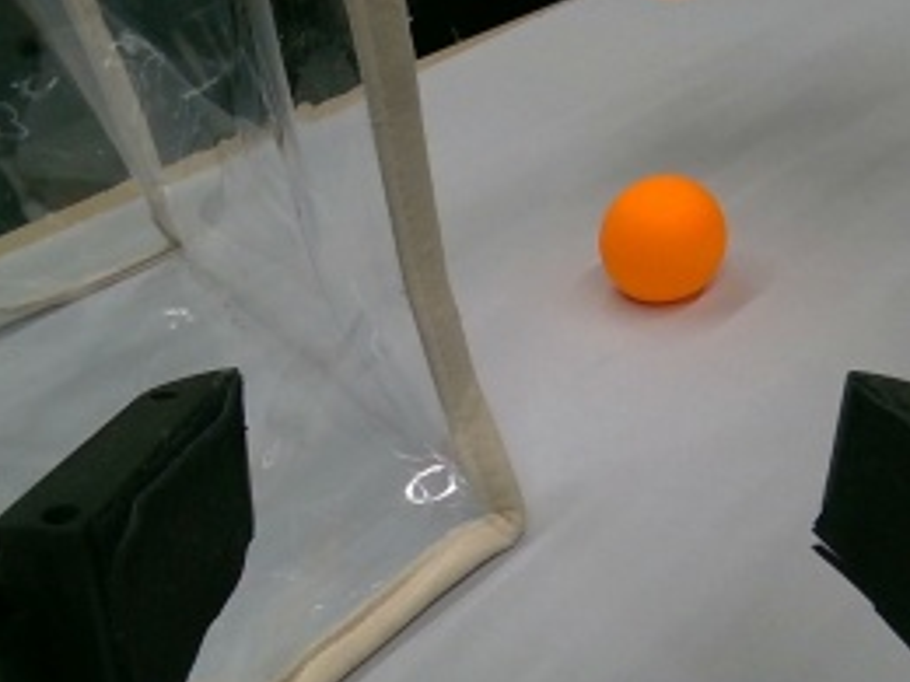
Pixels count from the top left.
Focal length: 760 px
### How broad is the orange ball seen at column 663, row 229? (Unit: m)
0.039 meters

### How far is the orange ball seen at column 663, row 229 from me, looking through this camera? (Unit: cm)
Depth: 23.3 centimeters.

